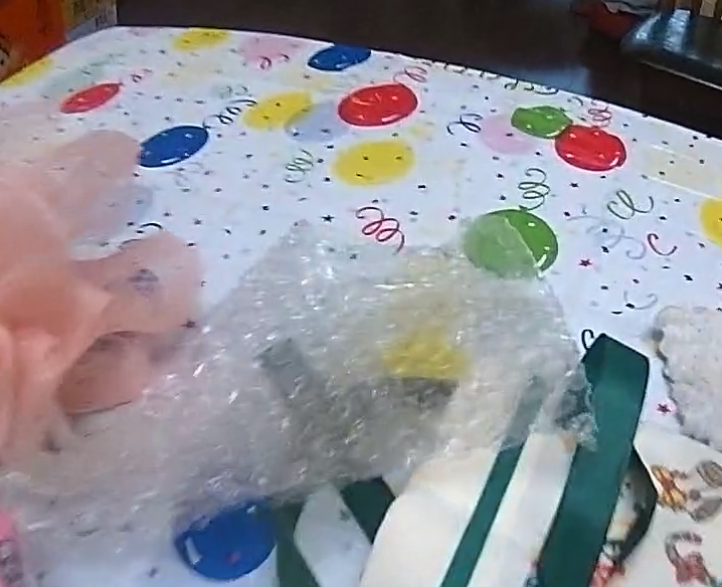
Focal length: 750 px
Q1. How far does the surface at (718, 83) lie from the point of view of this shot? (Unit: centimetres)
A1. About 116.0 centimeters from the camera.

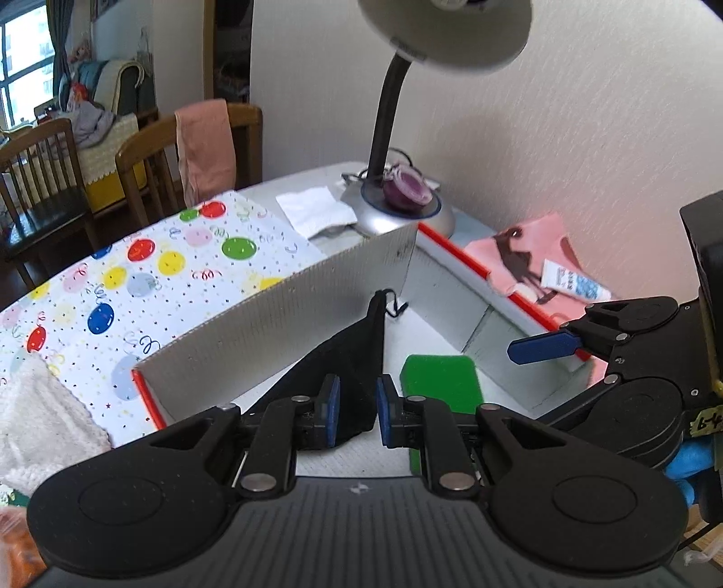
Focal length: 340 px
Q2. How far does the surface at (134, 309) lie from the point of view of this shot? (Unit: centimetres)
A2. About 31.8 centimeters from the camera.

